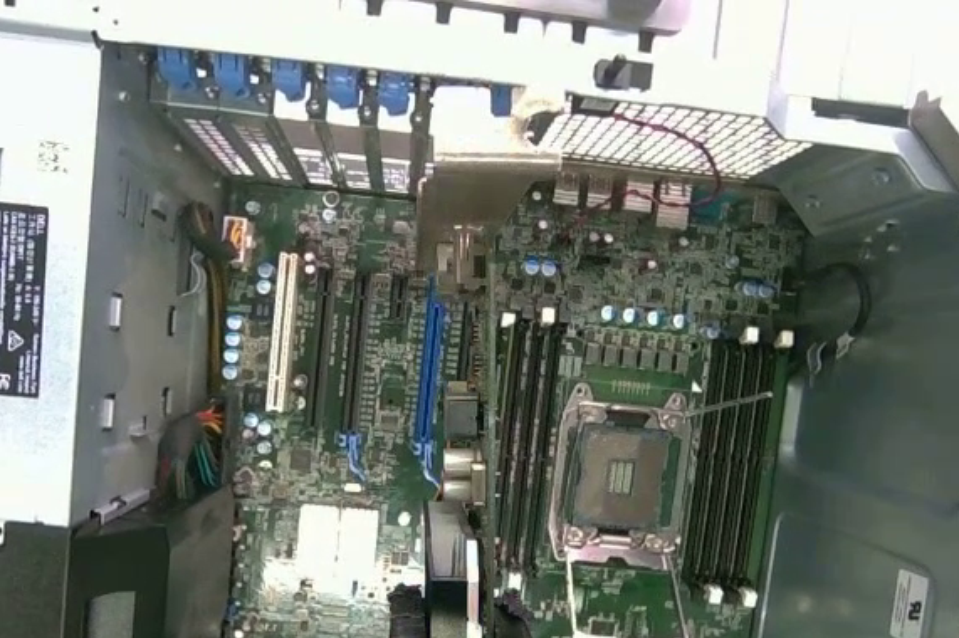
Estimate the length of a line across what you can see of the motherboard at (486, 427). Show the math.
Physical size: about 30.3 cm
Opposite edges: (243, 424), (775, 432)
Apparent size = sqrt((775 - 243)^2 + (432 - 424)^2) = 532 px
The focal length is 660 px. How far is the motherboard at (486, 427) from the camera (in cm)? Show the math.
Distance from the camera = focal length * physical size / apparent size = 660 * 30.3 / 532 = 37.6 cm
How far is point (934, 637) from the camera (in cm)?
25.8
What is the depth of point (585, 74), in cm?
21.8
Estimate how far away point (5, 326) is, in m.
0.220
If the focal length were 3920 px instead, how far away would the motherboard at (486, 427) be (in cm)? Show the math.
Distance from the camera = focal length * physical size / apparent size = 3920 * 30.3 / 532 = 223.3 cm
